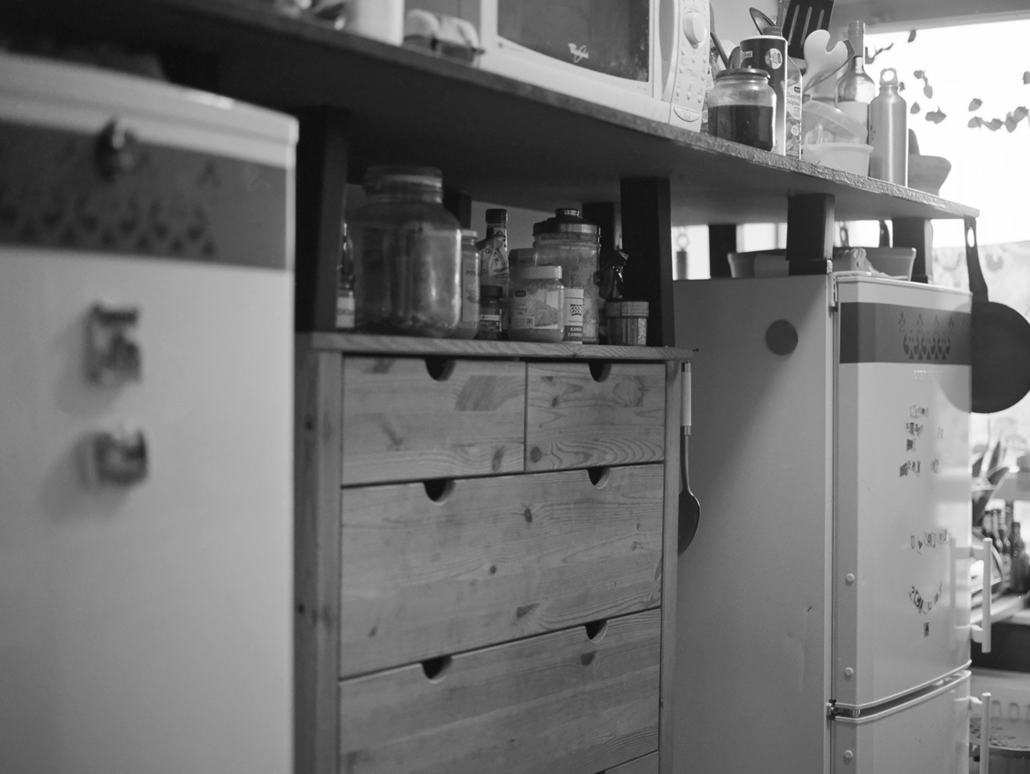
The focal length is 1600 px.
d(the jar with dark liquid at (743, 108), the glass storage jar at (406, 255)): 0.8 m
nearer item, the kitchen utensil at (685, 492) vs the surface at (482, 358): the surface at (482, 358)
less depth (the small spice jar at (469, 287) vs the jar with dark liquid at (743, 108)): the small spice jar
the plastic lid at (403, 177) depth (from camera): 2.3 m
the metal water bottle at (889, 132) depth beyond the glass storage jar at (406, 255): 1.0 m
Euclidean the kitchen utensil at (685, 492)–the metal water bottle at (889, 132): 0.9 m
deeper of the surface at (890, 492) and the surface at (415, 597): the surface at (890, 492)
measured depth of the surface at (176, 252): 1.8 m
